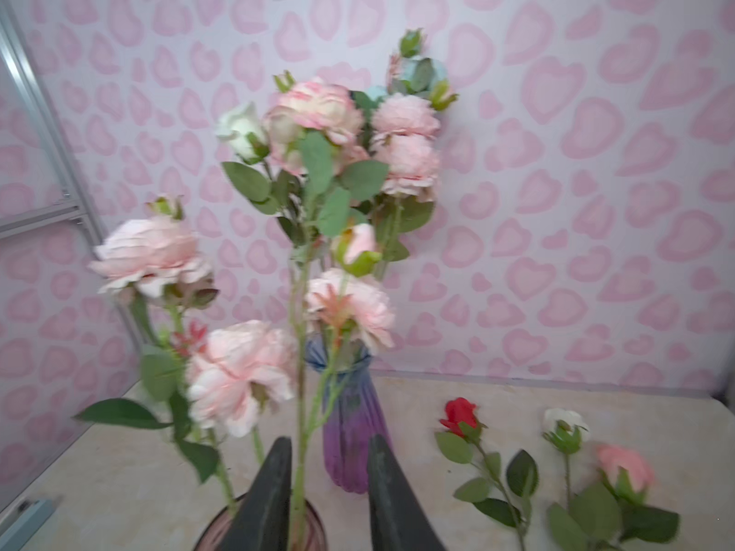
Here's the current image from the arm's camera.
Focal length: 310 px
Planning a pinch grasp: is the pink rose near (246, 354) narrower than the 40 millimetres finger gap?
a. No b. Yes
a. No
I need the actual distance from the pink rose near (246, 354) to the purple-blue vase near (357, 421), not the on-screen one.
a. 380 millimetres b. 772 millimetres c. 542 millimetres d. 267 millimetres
d. 267 millimetres
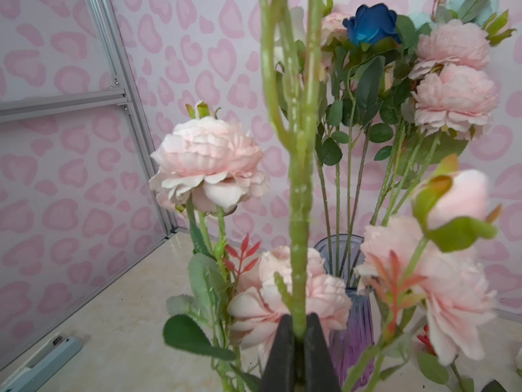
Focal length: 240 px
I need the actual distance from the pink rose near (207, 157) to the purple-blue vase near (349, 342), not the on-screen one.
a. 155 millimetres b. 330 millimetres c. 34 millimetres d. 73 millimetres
b. 330 millimetres
